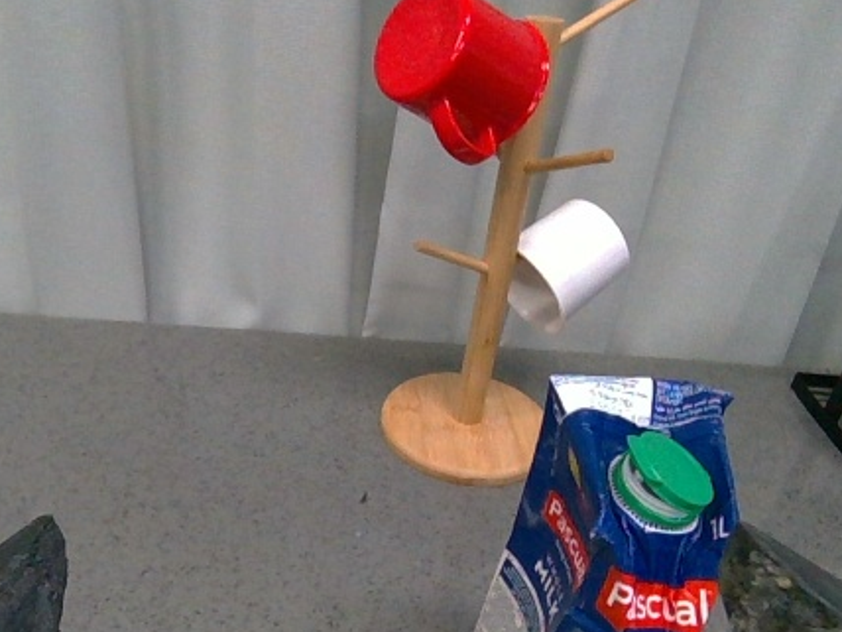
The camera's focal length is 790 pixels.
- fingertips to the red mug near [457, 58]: 13.9 in.
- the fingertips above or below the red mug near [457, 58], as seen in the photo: Below.
